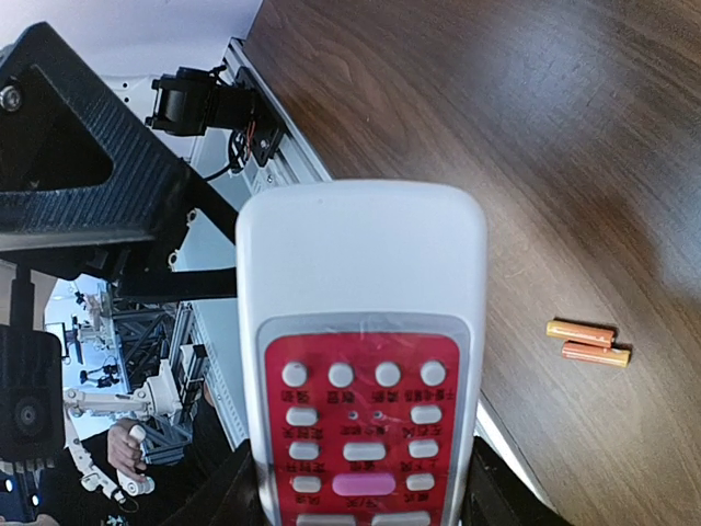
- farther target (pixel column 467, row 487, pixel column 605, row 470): pixel column 605, row 470
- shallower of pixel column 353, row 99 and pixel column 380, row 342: pixel column 380, row 342
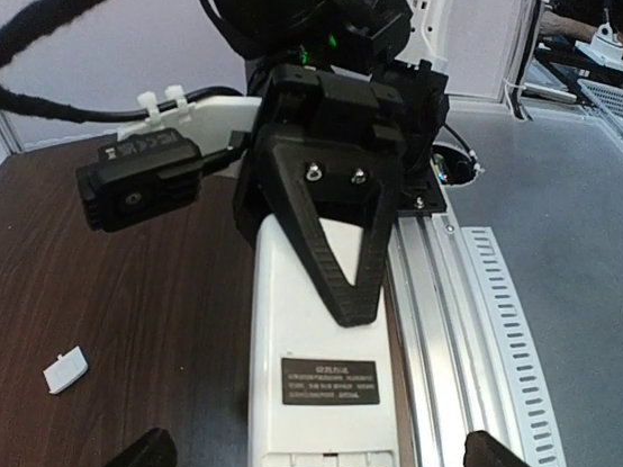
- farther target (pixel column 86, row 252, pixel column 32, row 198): pixel column 32, row 198
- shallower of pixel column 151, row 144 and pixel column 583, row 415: pixel column 151, row 144
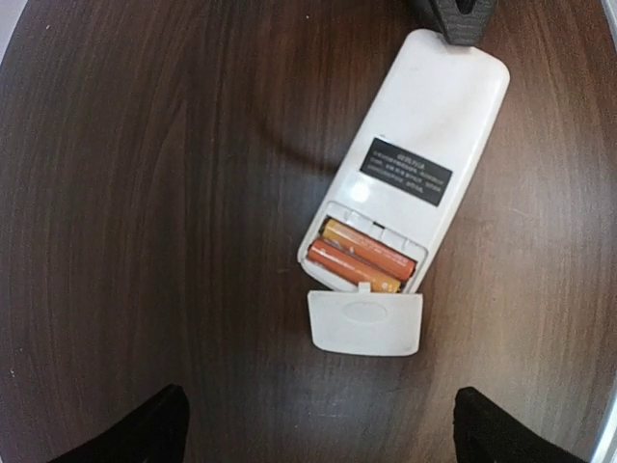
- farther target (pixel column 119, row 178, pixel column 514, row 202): pixel column 119, row 178
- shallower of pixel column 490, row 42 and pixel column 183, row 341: pixel column 490, row 42
